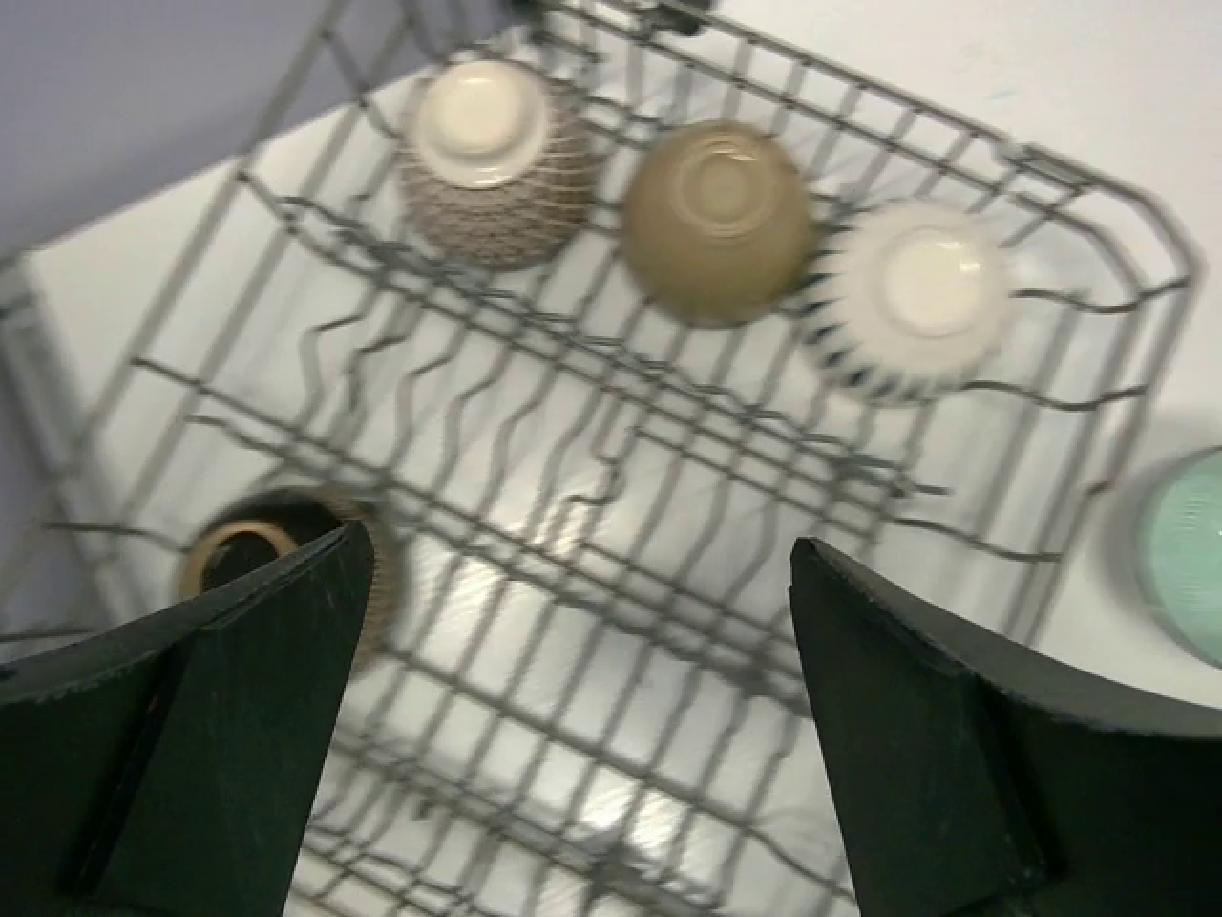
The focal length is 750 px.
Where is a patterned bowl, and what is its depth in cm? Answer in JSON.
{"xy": [499, 172], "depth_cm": 38.4}
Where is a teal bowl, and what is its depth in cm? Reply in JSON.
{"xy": [1180, 520], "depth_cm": 38.4}
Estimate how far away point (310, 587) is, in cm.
12.0
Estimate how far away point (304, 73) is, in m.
0.432
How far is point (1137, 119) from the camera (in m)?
0.452
